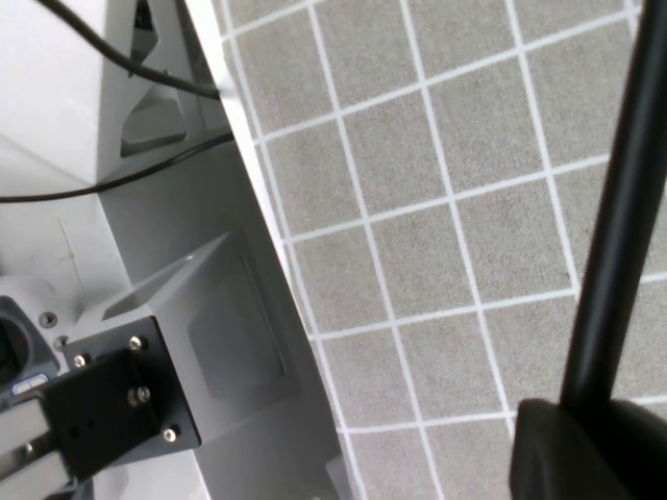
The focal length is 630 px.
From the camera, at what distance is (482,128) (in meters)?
0.30

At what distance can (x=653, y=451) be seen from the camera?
0.09 meters

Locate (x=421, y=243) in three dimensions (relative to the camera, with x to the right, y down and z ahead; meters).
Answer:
(0.046, -0.011, 0.324)

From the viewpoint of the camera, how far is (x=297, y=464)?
0.69m

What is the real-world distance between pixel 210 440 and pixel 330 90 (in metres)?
0.24

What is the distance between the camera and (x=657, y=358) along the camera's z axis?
29.0cm

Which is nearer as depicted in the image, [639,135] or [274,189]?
[639,135]

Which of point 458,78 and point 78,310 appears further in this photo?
point 78,310

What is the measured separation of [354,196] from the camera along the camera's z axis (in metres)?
0.33

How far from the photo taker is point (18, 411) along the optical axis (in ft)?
1.06

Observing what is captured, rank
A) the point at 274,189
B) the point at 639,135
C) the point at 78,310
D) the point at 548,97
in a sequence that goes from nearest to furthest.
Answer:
the point at 639,135 → the point at 548,97 → the point at 274,189 → the point at 78,310

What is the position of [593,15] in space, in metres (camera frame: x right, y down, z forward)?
(0.111, -0.106, 0.271)

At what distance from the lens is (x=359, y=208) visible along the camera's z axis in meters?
0.33

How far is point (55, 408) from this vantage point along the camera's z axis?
0.34 metres

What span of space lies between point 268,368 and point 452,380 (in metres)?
0.35

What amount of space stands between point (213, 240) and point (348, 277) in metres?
0.32

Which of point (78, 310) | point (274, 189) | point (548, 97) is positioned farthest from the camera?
point (78, 310)

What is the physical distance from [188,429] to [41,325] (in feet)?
0.64

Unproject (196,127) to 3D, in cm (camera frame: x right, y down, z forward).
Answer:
(-13.1, -13.2, 61.5)

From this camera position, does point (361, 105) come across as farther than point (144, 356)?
No

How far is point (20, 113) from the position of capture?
49.8 centimetres

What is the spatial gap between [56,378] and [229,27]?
8.56 inches

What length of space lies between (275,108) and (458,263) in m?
0.13
